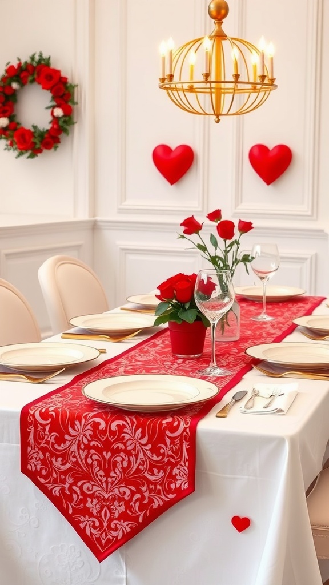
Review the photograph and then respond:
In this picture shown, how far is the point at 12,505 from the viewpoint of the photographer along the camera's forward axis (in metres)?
1.48

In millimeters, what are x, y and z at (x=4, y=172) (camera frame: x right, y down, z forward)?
(-1022, -766, 4836)

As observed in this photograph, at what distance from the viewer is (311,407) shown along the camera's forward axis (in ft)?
4.92

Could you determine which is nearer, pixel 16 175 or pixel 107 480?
pixel 107 480

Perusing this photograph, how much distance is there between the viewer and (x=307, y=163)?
4188 millimetres

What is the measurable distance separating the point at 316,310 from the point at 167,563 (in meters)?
1.41

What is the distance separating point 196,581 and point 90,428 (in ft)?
1.11

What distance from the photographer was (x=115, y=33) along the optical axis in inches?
177

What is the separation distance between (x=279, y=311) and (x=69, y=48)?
2696 mm

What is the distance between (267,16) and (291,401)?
319 centimetres

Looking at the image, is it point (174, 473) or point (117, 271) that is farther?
point (117, 271)

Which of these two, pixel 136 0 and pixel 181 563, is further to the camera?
pixel 136 0

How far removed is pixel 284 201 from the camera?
427 centimetres

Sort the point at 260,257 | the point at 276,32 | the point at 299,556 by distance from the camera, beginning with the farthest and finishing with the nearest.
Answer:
the point at 276,32 > the point at 260,257 > the point at 299,556

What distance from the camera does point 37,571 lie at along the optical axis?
1471 millimetres

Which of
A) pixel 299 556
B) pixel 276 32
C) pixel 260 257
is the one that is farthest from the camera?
pixel 276 32

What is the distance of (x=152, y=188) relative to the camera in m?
4.55

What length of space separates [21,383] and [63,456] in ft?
0.98

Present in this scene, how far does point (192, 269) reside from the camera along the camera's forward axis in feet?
14.8

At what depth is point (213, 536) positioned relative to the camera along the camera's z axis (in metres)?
1.36

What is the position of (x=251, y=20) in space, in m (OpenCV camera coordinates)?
(0.48, -1.51, 4.20)

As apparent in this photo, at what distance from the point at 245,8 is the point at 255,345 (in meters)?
2.78

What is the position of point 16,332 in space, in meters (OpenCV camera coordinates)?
(-0.46, 0.12, 2.35)
